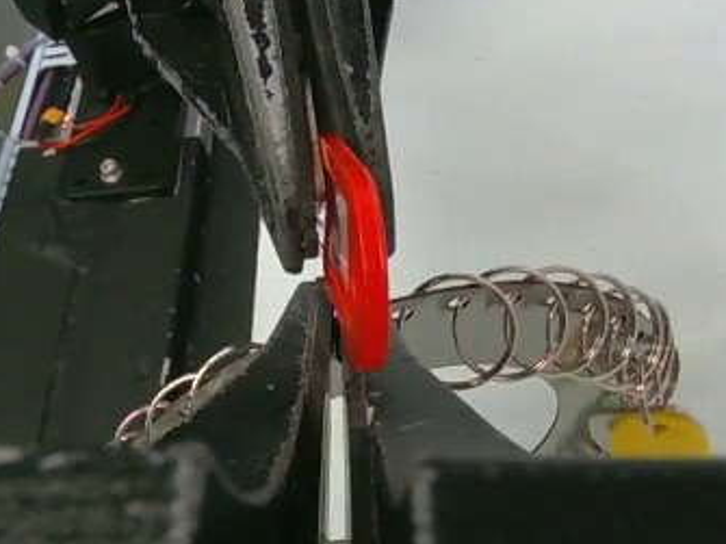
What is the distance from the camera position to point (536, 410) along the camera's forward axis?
0.385m

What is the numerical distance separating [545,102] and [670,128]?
0.068m

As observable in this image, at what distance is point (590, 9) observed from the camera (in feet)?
1.643

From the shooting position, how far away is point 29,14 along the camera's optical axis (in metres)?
0.444

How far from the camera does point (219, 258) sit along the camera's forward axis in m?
0.459

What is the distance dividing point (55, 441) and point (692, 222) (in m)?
0.328

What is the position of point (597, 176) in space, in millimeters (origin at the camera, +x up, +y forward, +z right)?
(50, 441, 122)

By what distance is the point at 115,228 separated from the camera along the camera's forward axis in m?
0.469

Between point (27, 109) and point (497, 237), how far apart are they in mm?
314

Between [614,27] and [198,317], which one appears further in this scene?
[614,27]

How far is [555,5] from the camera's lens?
1.666 feet

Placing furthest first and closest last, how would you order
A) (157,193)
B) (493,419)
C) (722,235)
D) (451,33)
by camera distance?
(451,33) → (157,193) → (722,235) → (493,419)

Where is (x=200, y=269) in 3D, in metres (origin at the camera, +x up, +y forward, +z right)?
(0.002, 0.457, -0.088)

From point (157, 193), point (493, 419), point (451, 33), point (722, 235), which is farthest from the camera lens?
point (451, 33)

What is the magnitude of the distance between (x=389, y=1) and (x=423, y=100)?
0.314 metres

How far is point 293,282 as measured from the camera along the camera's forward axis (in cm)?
44.0

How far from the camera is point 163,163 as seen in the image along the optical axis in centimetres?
48.0

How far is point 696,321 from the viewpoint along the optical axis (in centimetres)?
39.4

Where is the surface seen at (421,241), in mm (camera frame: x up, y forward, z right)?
(16, 440, 30)

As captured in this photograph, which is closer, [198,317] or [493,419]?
[493,419]

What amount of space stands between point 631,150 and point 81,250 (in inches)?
11.91

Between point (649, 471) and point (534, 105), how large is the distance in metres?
0.457

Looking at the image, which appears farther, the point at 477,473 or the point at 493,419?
the point at 493,419
